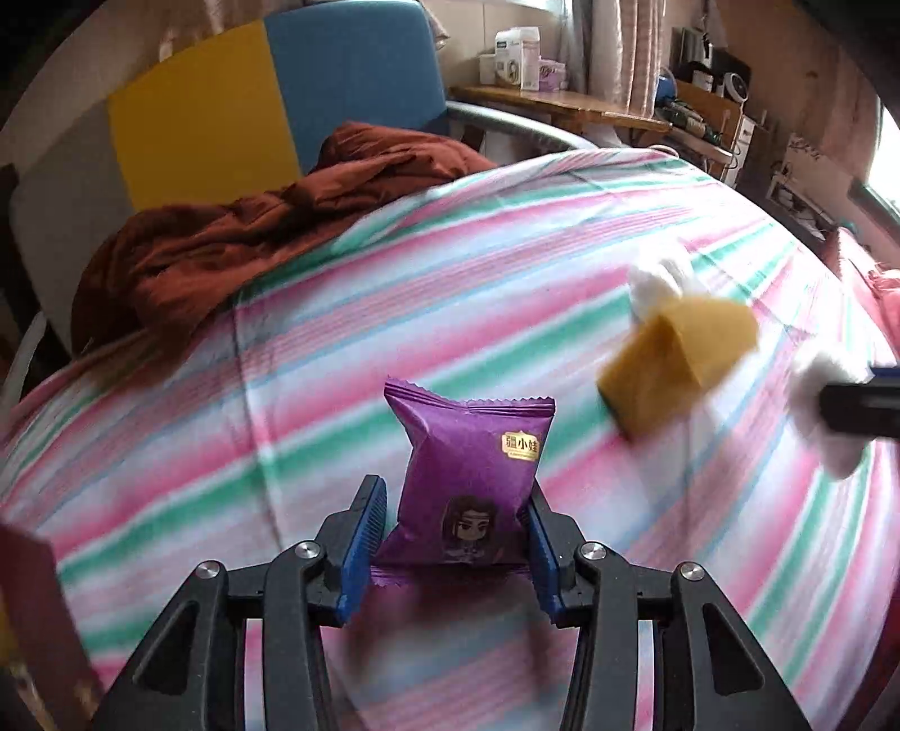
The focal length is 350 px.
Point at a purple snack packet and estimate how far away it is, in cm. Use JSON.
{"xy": [476, 452], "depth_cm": 9.3}
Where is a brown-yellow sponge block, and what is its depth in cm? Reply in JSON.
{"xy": [689, 346], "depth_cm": 9.7}
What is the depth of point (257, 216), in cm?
19.1
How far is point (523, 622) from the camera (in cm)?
9.8
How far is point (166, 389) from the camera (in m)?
0.158
